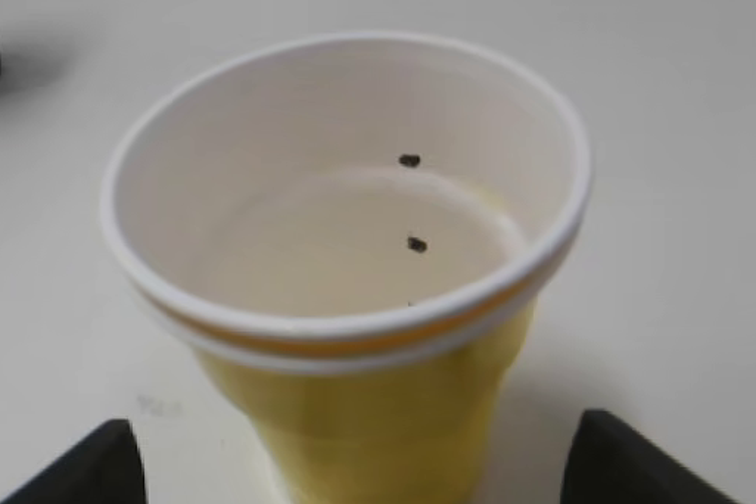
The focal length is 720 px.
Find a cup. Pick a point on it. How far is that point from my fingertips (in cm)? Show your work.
Where the fingertips would meet: at (357, 478), depth: about 12.1 cm
Cup: at (347, 212), depth: about 13.9 cm
Ahead = object depth - fingertip depth = 13.9 - 12.1 = 1.8 cm
Right of the fingertips: about -0.2 cm
Down from the fingertips: about -4.7 cm
Distance = sqrt(ahead^2 + right^2 + down^2) = sqrt(1.8^2 + (-0.2)^2 + (-4.7)^2) = 5.0 cm
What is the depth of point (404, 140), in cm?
13.4
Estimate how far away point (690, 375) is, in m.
0.174
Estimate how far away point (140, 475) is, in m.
0.121
